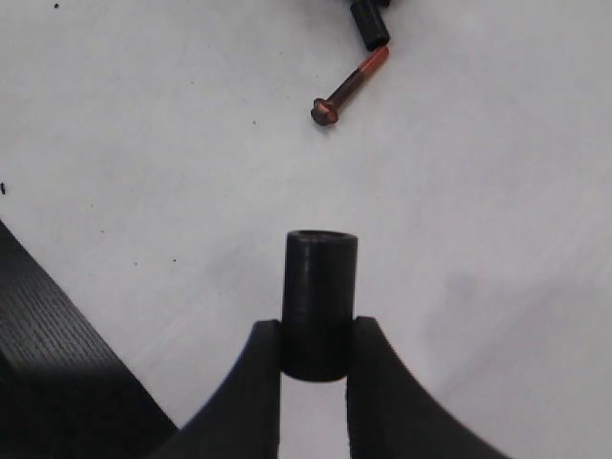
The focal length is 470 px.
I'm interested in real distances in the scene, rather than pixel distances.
spatial distance the spot at <324, 333> to the spot at <127, 191>: 0.237 m
camera-nearest of the spot at <127, 191> and the spot at <324, 333>: the spot at <324, 333>
the spot at <573, 356> distance from lens: 0.295 m
range to the spot at <225, 310>: 0.294 m
